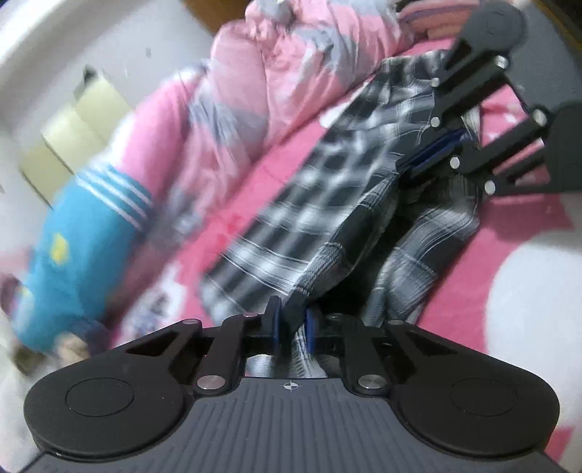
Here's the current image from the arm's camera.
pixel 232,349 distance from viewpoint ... 7.7 cm
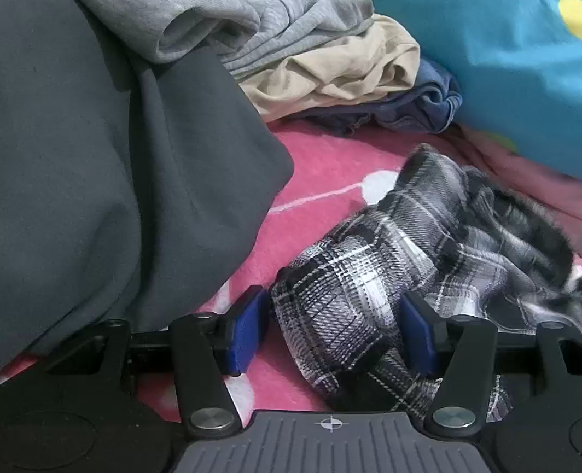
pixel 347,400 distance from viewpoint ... 12.3 cm
